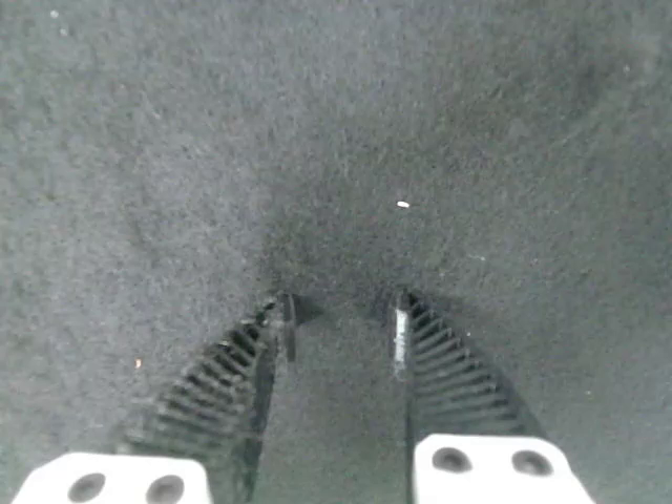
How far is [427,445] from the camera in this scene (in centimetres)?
7.6

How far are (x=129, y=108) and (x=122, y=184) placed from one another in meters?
0.017

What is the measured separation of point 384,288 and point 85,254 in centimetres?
7.1

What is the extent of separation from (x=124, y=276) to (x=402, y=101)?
76 millimetres

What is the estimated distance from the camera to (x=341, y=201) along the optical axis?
0.363 feet

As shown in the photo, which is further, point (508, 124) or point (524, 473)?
point (508, 124)

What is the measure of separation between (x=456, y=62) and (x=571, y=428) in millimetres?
110

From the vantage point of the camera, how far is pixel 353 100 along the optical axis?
0.337 feet

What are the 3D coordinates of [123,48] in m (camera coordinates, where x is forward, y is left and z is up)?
(0.096, 0.042, 0.040)

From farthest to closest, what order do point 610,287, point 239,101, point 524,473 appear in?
point 610,287
point 239,101
point 524,473

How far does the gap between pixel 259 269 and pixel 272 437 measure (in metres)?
0.051

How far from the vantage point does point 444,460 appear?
76 mm

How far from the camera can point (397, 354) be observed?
0.114 m

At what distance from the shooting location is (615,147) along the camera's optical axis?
0.110 meters

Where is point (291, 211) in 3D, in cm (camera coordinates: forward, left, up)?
(11.1, 0.9, 0.8)

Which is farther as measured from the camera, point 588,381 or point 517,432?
point 588,381

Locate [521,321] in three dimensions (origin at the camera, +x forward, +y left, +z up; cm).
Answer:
(12.6, -5.0, -2.0)

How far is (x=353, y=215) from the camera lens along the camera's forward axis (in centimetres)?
11.2

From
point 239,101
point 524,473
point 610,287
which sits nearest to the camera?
point 524,473

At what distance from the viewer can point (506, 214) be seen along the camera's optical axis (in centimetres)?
11.5

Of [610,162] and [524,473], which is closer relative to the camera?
[524,473]

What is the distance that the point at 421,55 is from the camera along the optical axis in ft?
0.330

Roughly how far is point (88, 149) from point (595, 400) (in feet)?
0.484
